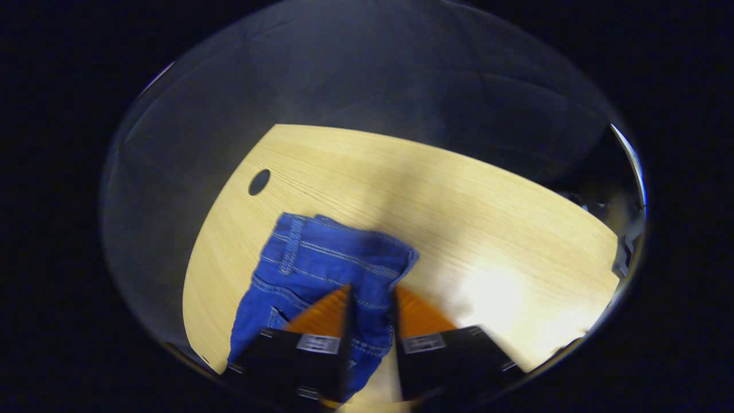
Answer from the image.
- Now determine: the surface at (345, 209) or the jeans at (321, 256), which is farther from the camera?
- the surface at (345, 209)
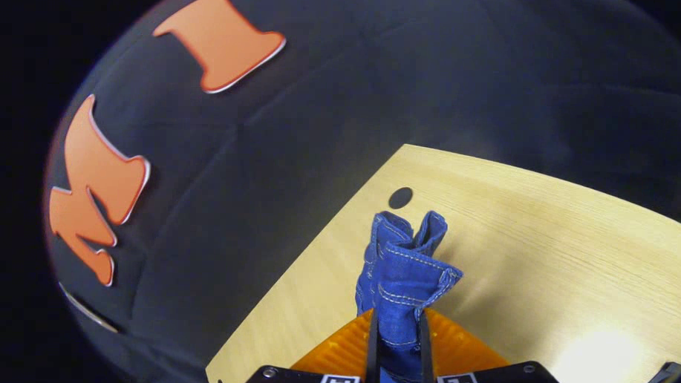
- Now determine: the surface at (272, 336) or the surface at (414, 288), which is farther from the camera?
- the surface at (272, 336)
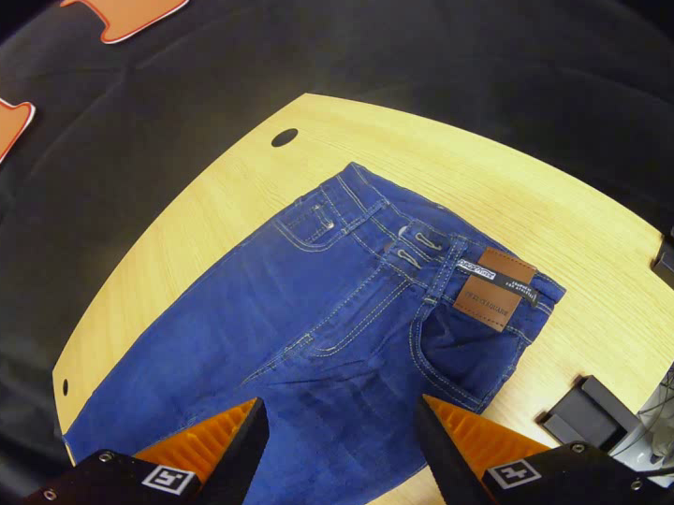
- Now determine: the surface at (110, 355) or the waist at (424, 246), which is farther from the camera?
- the surface at (110, 355)
